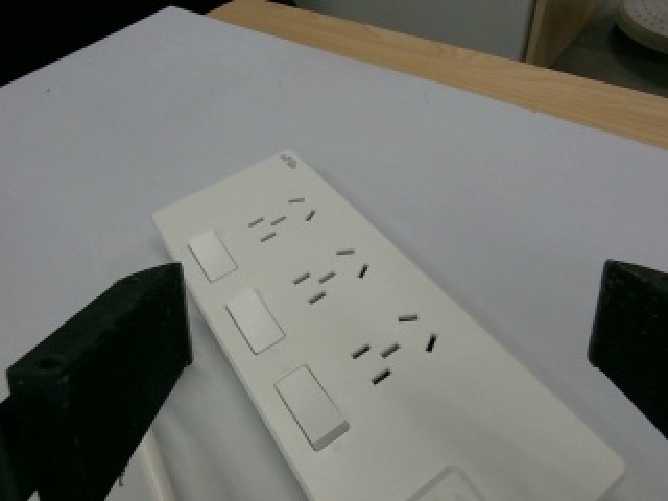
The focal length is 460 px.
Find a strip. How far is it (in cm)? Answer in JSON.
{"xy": [368, 335], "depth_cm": 17.5}
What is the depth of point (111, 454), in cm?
6.7
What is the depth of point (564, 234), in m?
0.230
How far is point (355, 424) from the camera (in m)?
0.152
